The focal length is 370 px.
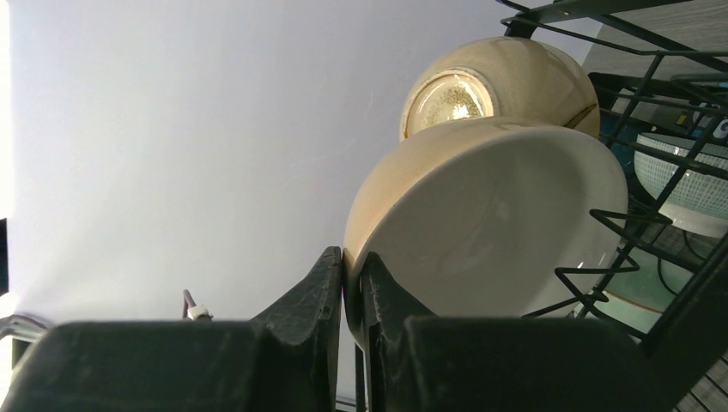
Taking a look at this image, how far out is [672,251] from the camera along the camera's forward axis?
339mm

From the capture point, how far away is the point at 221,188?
0.737 meters

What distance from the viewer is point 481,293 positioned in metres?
0.184

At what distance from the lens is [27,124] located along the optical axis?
68.6 cm

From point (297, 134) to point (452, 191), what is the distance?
570 millimetres

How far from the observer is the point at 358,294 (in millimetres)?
124

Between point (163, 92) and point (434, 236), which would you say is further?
point (163, 92)

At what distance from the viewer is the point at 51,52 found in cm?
64.0

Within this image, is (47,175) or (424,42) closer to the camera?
(424,42)

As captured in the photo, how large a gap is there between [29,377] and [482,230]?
17.5cm

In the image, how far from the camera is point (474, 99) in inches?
7.33

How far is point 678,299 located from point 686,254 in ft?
1.036

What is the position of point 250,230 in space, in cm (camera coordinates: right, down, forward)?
(-22.7, 4.1, 77.1)

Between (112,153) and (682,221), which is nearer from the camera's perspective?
(682,221)

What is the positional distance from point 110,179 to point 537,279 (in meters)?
0.804

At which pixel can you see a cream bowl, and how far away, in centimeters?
(490, 224), 18.1 centimeters

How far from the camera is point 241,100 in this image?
67.2cm

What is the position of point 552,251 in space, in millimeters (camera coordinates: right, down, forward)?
(90, 19, 172)
